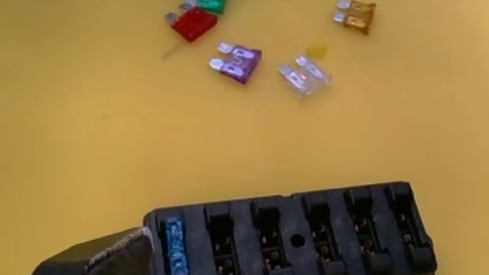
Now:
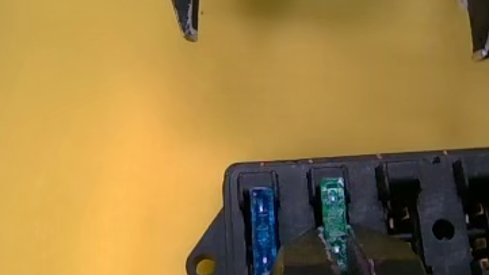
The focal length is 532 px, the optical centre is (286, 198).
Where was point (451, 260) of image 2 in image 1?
[304, 260]
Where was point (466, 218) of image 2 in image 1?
[313, 234]
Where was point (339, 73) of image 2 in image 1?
[214, 149]
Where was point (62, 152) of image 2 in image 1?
[2, 230]
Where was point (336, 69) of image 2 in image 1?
[212, 147]
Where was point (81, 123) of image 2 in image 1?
[15, 207]
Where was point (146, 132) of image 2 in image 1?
[70, 207]
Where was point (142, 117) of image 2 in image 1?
[65, 196]
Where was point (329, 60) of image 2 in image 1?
[206, 140]
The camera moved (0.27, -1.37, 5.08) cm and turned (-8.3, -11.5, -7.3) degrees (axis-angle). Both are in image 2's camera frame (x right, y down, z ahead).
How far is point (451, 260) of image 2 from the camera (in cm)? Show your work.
Match in image 1: (304, 260)
Lens distortion: small
With the camera's turn undone = (304, 260) rotated by (8.3, 11.5, 7.3) degrees = (409, 192)
Parallax in y = 192 - 260 = -68 px
Pixels from centre = 192 - 198 = -6 px
Depth = (focal length * move down - pixels from centre * move ahead) / parallax = (532 * (-1.37) - (-6) * 5.08) / (-68) = (-728.84 - (-30.48)) / (-68) = -698.36 / (-68) = 10.3 cm
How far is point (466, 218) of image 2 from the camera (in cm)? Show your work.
Match in image 1: (313, 234)
Lens distortion: small
With the camera's turn undone = (313, 234) rotated by (8.3, 11.5, 7.3) degrees = (423, 167)
Parallax in y = 167 - 218 = -51 px
Pixels from centre = 167 - 198 = -31 px
Depth = (focal length * move down - pixels from centre * move ahead) / parallax = (532 * (-1.37) - (-31) * 5.08) / (-51) = (-728.84 - (-157.48)) / (-51) = -571.36 / (-51) = 11.2 cm
